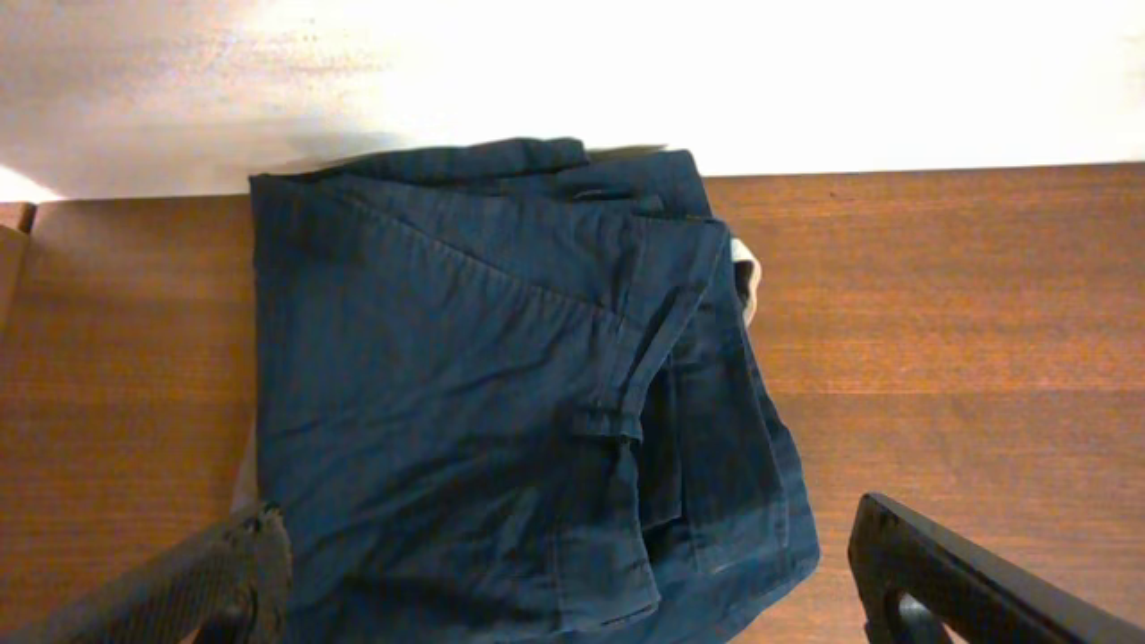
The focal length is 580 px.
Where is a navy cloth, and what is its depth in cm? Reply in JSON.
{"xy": [530, 473], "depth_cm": 28.1}
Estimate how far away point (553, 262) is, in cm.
31.6
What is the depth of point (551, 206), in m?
0.33
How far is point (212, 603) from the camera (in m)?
0.07
